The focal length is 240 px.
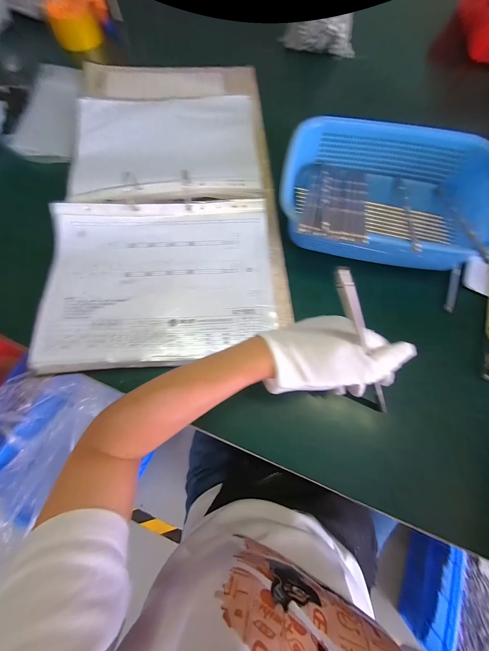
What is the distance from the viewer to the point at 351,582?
272mm

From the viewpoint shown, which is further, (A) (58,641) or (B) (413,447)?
(B) (413,447)

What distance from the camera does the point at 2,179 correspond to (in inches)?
16.79

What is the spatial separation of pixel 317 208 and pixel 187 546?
0.452m

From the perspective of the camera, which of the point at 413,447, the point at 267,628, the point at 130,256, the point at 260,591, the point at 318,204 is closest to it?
the point at 267,628

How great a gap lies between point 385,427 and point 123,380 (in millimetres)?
447

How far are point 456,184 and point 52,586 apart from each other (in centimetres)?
59.7

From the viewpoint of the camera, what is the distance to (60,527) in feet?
0.528

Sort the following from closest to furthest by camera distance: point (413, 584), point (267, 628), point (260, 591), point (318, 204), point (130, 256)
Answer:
point (267, 628)
point (260, 591)
point (318, 204)
point (130, 256)
point (413, 584)

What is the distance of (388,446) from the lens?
0.424m

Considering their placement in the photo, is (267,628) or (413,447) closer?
(267,628)

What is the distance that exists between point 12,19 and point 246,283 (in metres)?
0.826

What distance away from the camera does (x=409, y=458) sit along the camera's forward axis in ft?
1.284

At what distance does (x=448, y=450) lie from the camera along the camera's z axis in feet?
1.121

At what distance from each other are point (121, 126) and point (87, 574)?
0.564m

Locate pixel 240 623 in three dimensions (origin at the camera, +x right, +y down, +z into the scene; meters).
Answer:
(-0.003, 0.204, 0.162)

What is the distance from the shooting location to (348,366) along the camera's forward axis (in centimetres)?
19.3

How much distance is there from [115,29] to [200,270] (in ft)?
2.226

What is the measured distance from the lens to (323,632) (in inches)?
7.21

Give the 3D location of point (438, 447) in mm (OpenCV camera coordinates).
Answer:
(290, 183, 355)

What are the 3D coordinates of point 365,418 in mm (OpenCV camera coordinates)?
(236, 182, 462)

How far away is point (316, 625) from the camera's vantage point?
0.185 metres

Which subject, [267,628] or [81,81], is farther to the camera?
[81,81]
